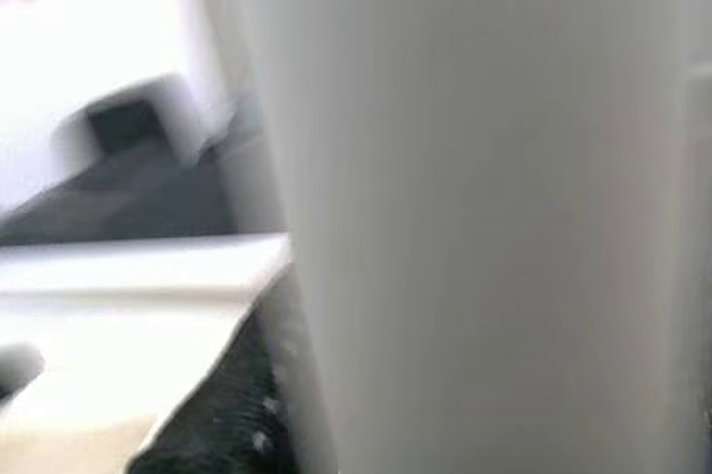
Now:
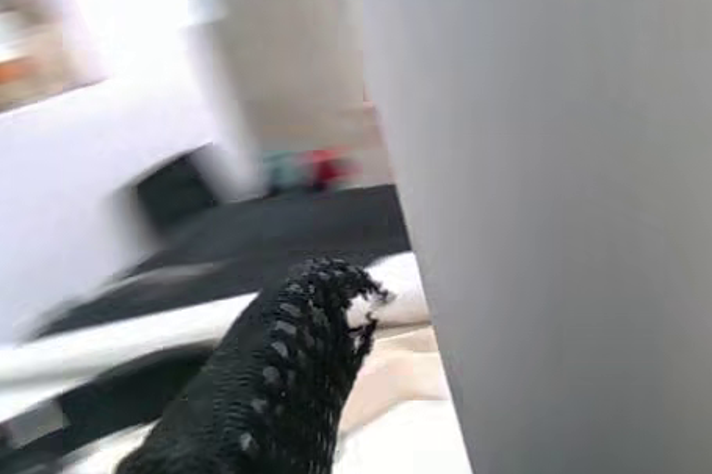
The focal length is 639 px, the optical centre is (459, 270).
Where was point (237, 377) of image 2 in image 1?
on the gripper
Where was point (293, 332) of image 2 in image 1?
on the gripper
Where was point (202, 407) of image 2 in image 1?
on the gripper
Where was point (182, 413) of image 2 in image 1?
on the gripper
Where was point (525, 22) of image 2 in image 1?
out of view
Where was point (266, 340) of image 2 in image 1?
on the gripper
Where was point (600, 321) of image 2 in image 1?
out of view
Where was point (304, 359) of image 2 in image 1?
on the gripper
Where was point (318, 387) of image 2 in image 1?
on the gripper
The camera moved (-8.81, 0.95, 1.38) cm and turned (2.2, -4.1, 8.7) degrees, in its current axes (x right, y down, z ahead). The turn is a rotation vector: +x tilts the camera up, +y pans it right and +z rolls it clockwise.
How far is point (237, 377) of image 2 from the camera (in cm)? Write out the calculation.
Same point in image 1: it moves with the camera, so can't triangulate
Estimated depth ≈ 6.5 cm
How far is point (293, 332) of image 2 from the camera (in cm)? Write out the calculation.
Same point in image 1: it moves with the camera, so can't triangulate
Estimated depth ≈ 7.5 cm
